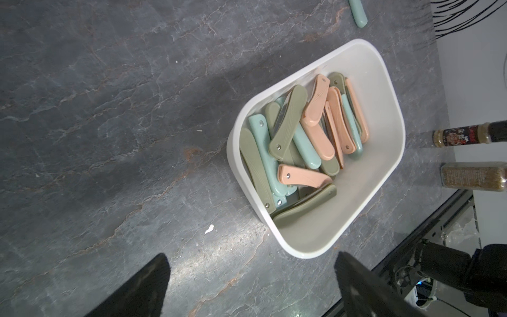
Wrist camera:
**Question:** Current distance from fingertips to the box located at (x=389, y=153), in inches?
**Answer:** Around 10.2 in

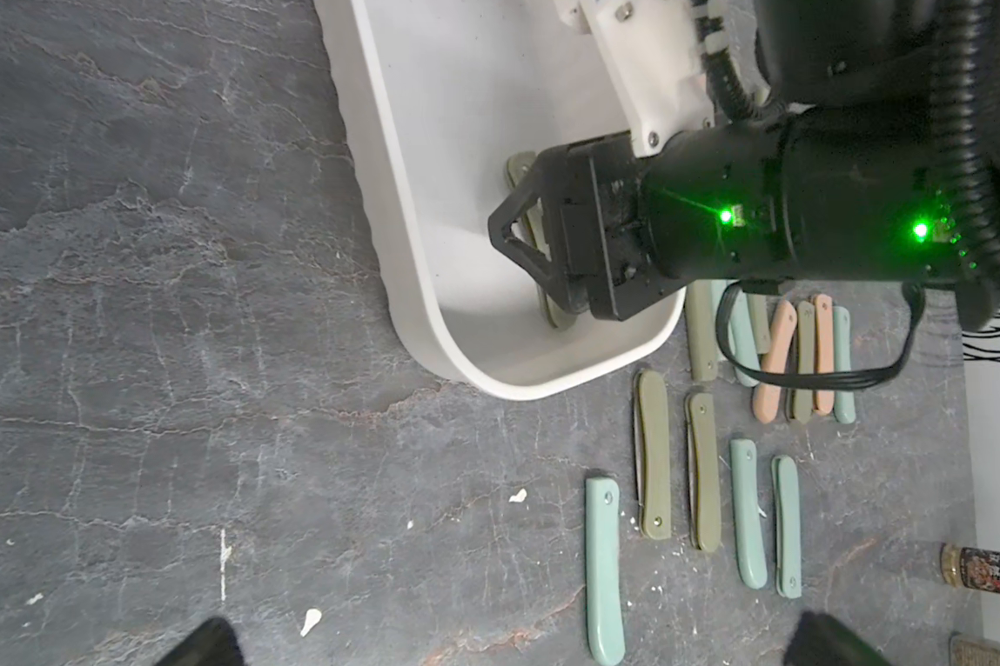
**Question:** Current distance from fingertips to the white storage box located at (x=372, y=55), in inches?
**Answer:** Around 7.9 in

